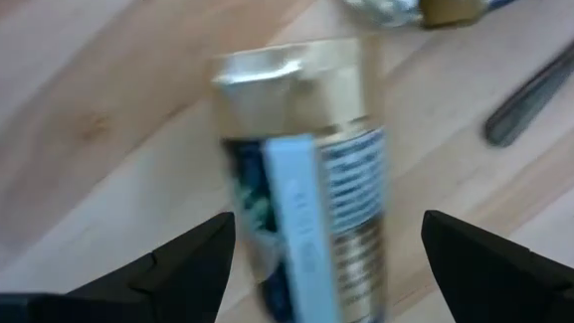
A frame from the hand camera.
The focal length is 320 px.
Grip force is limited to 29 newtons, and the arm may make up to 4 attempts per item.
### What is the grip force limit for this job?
The grip force limit is 29 newtons.

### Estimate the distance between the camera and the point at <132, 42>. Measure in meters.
About 0.128 m.

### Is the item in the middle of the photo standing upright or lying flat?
It is lying flat on the surface.

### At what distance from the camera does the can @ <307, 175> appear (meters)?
About 0.091 m.

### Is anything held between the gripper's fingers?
No, the fingers are apart and do not appear to be gripping anything.

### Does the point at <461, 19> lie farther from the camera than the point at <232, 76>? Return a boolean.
True

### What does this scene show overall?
A blurry, shiny package with gold, dark and pale blue areas lies on a light wood-grain surface. Part of another shiny item shows at the top edge, and a dark, slim object lies on the right. Two black gripper fingers reach in from the bottom corners.

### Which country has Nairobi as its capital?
Kenya

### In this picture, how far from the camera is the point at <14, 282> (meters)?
About 0.153 m.

